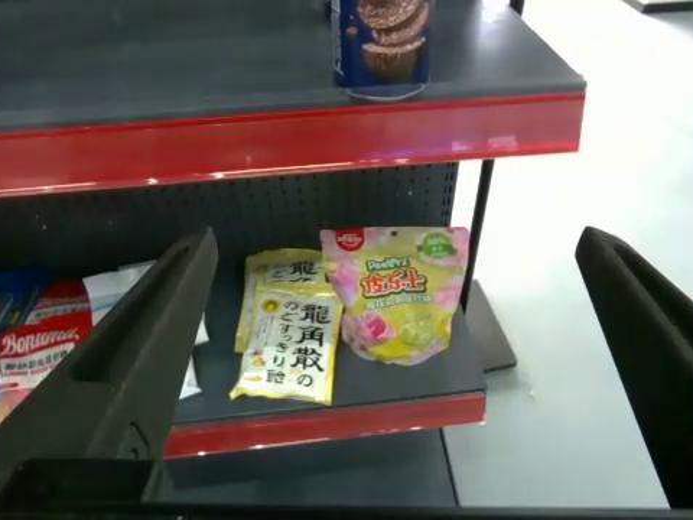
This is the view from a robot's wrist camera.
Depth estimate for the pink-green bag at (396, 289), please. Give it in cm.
approx. 60 centimetres

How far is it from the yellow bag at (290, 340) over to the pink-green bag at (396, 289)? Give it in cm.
approx. 18 centimetres

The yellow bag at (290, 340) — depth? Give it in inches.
approx. 26 inches

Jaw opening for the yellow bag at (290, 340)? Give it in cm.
approx. 12 centimetres

